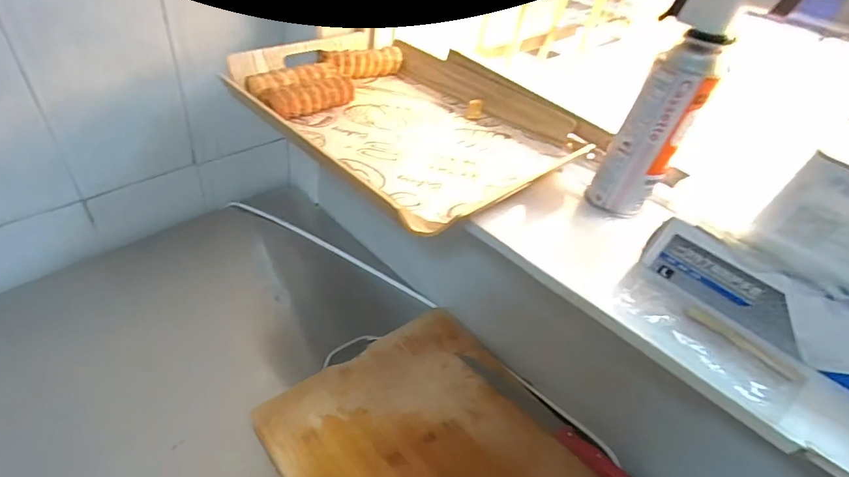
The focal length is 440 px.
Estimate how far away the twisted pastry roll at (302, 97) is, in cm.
59.0
